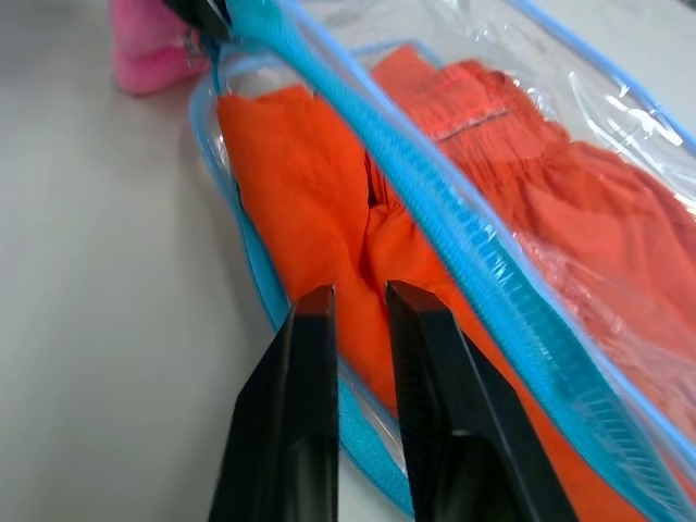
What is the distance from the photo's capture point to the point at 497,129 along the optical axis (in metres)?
0.194

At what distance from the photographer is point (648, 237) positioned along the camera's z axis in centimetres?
18.4

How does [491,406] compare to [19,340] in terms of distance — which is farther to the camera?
[19,340]

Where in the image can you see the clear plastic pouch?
(512, 273)

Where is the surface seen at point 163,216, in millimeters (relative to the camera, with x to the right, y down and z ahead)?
(-70, -17, 166)

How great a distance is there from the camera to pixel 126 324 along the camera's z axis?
5.57 inches

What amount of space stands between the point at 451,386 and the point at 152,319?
4.49 inches

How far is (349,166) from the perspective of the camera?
14.4cm

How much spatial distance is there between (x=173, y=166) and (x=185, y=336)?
77 millimetres

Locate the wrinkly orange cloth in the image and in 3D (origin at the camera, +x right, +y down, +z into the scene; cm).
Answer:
(314, 185), at (-0.9, -2.5, 14.0)

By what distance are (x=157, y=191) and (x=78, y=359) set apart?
7.1 cm

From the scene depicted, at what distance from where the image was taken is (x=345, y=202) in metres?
0.141

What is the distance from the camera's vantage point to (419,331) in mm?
72

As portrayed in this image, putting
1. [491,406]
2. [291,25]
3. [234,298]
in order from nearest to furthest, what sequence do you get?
1. [491,406]
2. [291,25]
3. [234,298]

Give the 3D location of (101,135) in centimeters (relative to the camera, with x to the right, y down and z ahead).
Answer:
(-10.3, -5.4, 18.2)

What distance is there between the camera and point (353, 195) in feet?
0.466

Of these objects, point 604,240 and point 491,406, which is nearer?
point 491,406

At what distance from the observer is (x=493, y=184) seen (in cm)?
18.0
